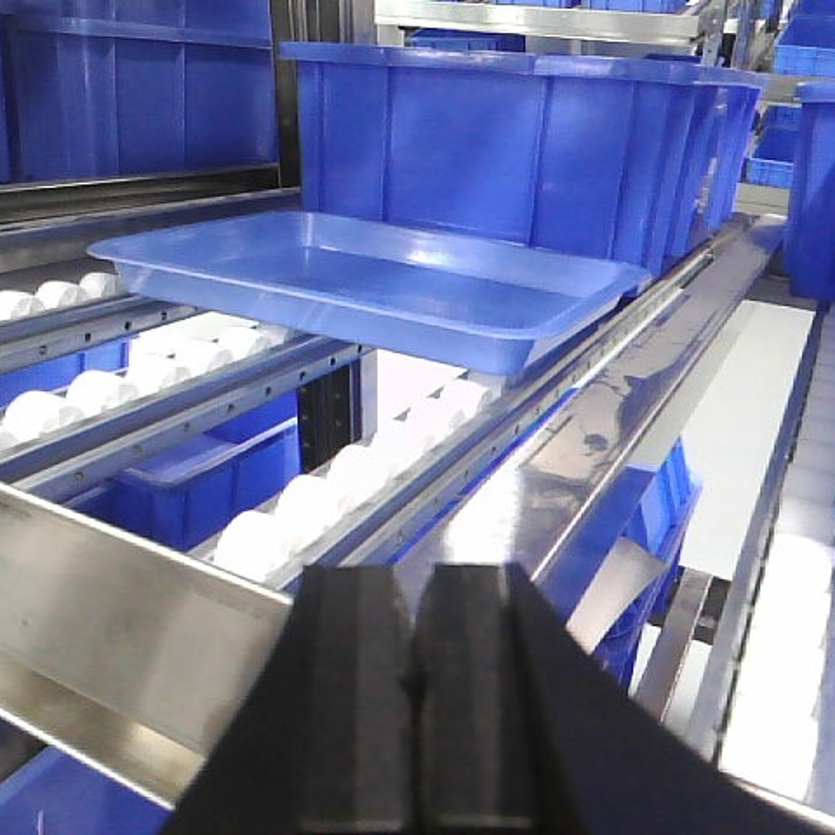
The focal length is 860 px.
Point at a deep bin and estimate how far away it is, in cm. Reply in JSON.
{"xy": [501, 140], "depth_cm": 68.2}
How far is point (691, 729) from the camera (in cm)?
25.8
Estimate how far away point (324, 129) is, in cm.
74.5
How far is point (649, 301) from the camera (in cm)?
62.2
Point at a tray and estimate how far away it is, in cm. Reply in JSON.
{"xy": [355, 279], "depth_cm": 68.4}
